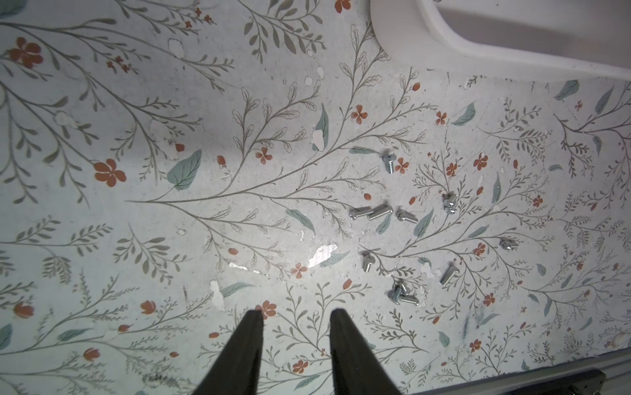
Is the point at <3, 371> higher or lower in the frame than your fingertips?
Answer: lower
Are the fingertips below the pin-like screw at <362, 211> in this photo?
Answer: yes
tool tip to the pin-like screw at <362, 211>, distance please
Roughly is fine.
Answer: 124 millimeters
